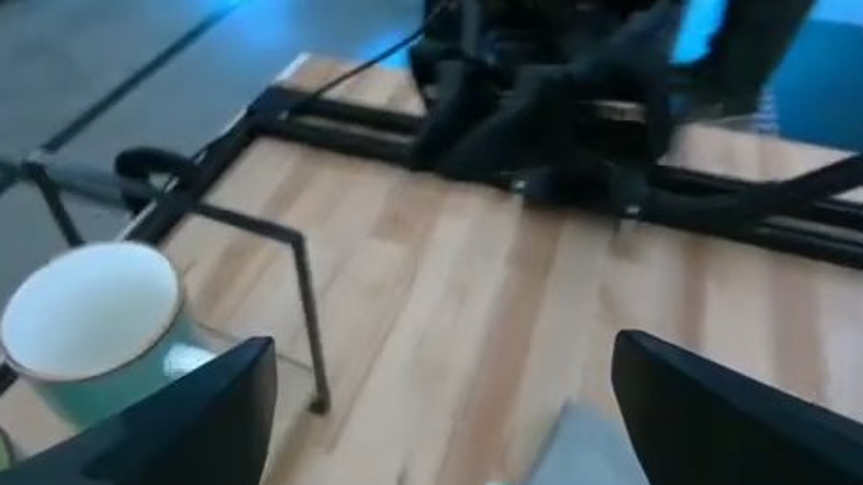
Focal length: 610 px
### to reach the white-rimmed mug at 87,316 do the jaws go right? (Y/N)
N

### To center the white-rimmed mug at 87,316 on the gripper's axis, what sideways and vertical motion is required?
left: 0.172 meters, down: 0.088 meters

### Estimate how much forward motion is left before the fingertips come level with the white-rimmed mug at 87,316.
0.199 meters

